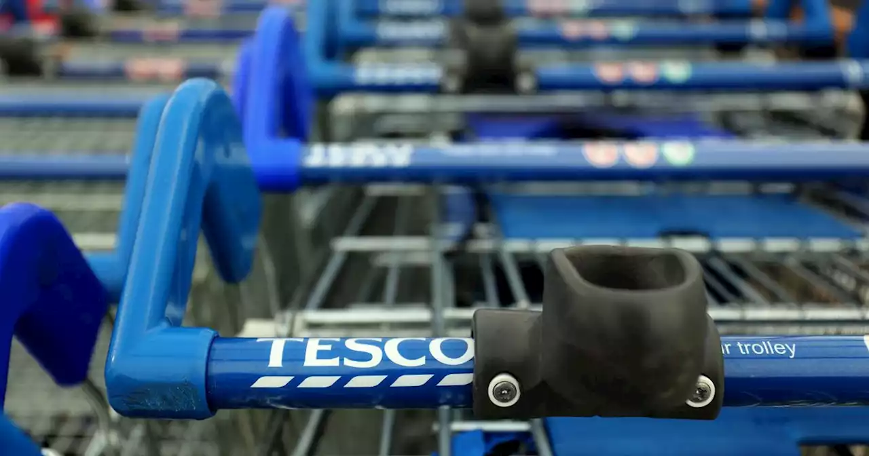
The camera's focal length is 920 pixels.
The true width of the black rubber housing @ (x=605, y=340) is 3.7 in.
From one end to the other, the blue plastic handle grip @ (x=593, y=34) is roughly 20.4 in.
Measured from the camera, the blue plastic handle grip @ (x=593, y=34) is 37.6 in away.
